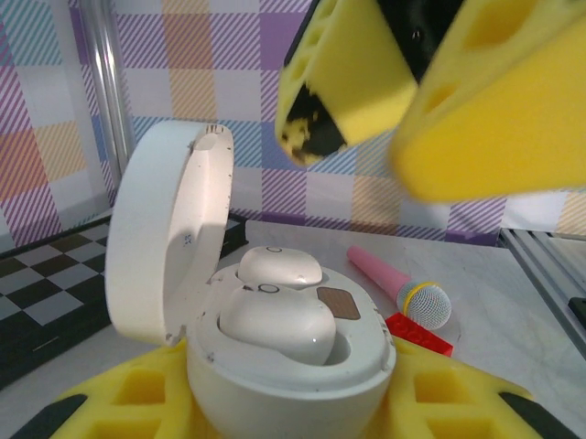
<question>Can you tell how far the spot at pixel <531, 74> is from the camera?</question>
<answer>About 5.0 centimetres from the camera.</answer>
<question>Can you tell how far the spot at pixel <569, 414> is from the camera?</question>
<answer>About 29.9 centimetres from the camera.</answer>
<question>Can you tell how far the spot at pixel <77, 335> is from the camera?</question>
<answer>About 35.5 centimetres from the camera.</answer>
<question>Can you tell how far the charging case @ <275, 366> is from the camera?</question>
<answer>About 5.3 centimetres from the camera.</answer>
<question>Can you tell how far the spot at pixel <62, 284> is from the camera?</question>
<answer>About 38.6 centimetres from the camera.</answer>
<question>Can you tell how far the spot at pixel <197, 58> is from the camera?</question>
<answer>About 63.8 centimetres from the camera.</answer>
